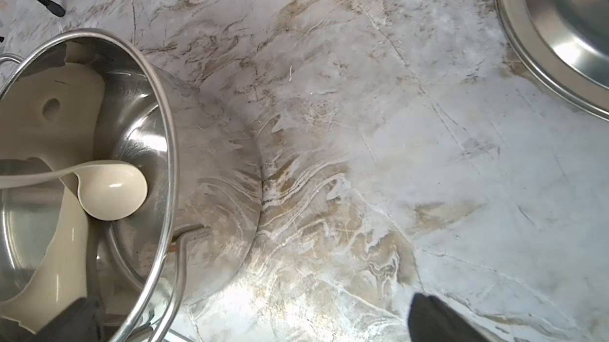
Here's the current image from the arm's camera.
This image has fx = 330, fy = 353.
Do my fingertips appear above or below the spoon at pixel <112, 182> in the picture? Below
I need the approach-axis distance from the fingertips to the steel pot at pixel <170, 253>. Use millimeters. ~98 millimeters
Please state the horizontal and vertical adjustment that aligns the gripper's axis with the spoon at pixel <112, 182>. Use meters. Left by 0.176 meters / down by 0.138 meters
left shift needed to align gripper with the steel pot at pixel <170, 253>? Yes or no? Yes
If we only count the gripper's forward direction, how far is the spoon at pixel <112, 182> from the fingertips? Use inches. ~9.9 inches
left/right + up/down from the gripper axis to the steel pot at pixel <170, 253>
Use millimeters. Left by 61 millimeters / down by 81 millimeters
